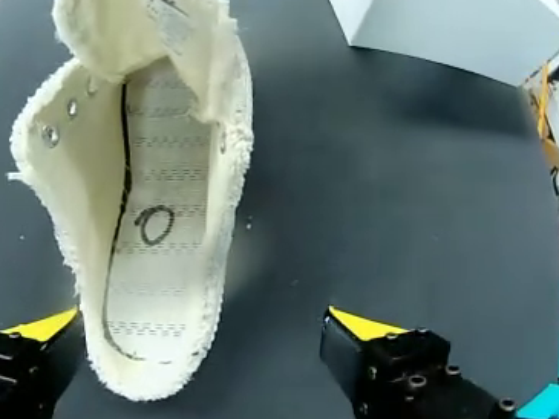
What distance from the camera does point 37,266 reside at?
0.17 metres

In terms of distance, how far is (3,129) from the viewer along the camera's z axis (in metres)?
0.18

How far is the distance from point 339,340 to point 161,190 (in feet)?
0.47

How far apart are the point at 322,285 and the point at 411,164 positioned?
12.7 cm

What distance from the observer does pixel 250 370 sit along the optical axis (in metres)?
0.18

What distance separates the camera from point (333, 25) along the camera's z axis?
277 millimetres

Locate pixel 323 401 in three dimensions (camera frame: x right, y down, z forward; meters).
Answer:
(0.037, 0.129, 0.190)

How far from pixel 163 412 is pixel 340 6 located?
369 millimetres

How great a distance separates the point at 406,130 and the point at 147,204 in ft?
0.71

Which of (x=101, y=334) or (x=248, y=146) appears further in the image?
(x=101, y=334)

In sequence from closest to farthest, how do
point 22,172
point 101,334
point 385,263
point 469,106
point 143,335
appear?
point 22,172
point 101,334
point 143,335
point 385,263
point 469,106

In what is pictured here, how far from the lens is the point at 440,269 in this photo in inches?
9.28

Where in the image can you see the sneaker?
[150, 175]

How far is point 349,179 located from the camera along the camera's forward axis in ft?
0.77

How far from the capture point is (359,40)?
0.27m

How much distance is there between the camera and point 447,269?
237mm

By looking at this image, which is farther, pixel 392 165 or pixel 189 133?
pixel 392 165

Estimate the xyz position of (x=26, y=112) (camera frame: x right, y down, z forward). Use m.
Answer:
(-0.097, -0.039, 0.094)
